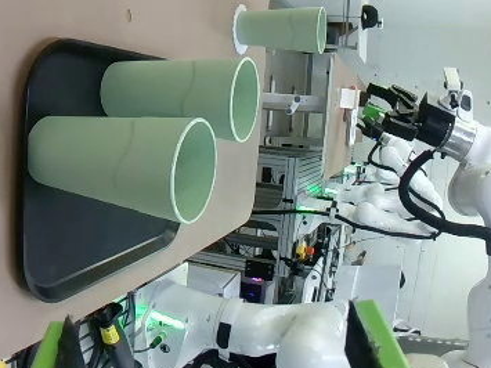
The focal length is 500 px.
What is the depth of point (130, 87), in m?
0.517
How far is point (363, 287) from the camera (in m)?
2.642
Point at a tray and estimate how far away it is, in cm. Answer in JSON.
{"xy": [75, 240], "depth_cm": 52.2}
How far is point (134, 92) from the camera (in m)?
0.513
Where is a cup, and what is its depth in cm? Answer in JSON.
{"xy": [145, 163], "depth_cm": 37.4}
